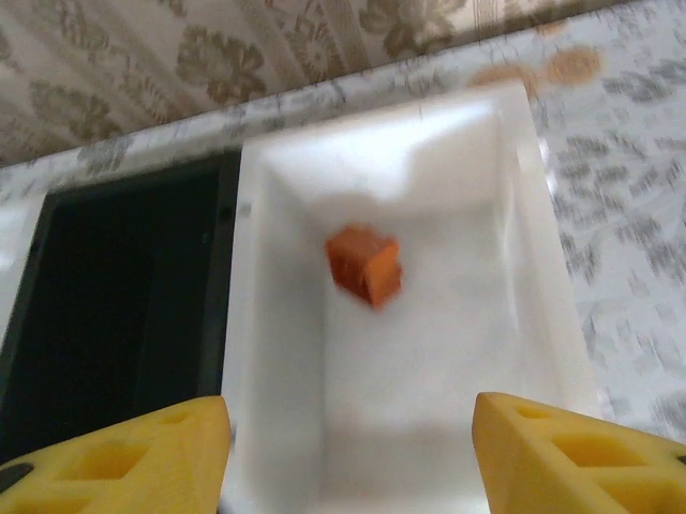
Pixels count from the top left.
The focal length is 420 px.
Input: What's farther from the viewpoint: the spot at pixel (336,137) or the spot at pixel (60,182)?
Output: The spot at pixel (60,182) is deeper.
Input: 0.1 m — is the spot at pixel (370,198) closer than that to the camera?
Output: nope
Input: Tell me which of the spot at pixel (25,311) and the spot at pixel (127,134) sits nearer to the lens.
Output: That would be the spot at pixel (25,311).
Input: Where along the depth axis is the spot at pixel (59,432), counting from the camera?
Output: Roughly 0.202 m.
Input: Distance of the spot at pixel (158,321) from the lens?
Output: 0.262 m, roughly.
